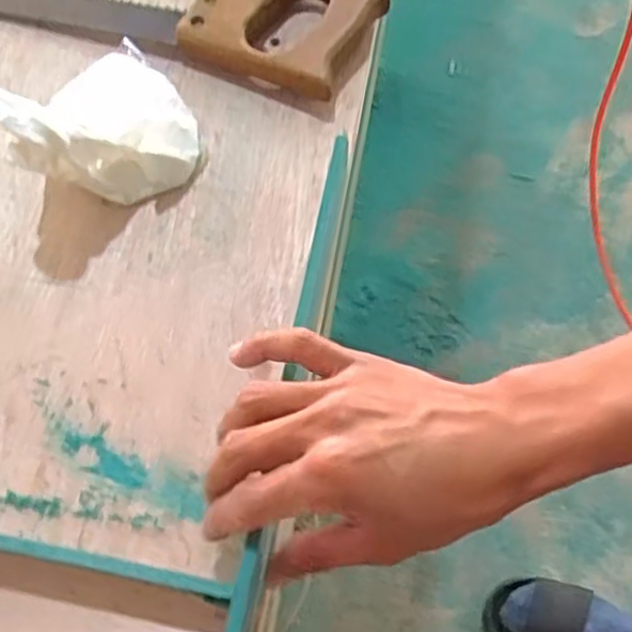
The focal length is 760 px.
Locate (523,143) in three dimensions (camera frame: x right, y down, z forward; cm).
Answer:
(38.3, -31.9, 142.0)

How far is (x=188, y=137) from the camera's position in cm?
47.4

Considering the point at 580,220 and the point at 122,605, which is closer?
the point at 122,605

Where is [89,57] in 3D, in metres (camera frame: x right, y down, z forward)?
(-0.159, -0.181, 0.527)

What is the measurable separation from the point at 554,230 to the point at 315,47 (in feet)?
3.17

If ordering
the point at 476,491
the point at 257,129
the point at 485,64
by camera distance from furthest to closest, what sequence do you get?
the point at 485,64 → the point at 257,129 → the point at 476,491

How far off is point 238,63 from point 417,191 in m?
0.93

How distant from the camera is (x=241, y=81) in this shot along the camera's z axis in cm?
51.0

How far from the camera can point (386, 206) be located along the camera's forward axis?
1371mm

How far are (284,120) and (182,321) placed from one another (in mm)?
155

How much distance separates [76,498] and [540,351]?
1019 millimetres

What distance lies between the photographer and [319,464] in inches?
12.20

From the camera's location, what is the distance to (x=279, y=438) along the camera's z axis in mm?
334

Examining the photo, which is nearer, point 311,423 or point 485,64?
point 311,423

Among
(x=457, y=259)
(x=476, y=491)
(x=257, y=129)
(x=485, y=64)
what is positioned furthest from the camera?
(x=485, y=64)

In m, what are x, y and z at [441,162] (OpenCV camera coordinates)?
(0.230, -0.282, 1.406)

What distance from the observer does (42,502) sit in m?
0.41

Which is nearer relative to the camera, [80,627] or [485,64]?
[80,627]

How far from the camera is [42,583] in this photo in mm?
373

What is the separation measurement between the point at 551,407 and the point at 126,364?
237 mm

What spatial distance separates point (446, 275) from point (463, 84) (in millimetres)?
404

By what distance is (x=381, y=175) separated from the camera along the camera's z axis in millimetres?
1389

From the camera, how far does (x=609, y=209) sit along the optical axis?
52.92 inches
